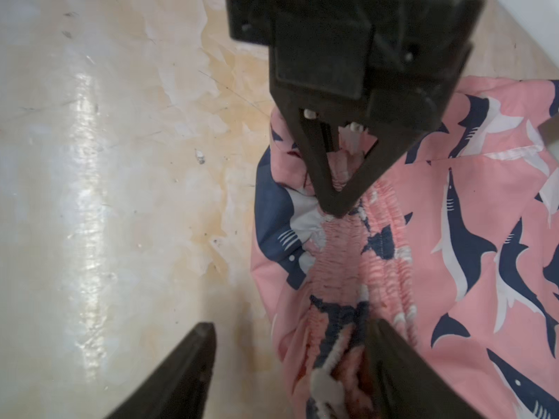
How far would my fingertips travel in a straight line to get to the fabric @ (462, 252), in millimetres? -> 178 mm.
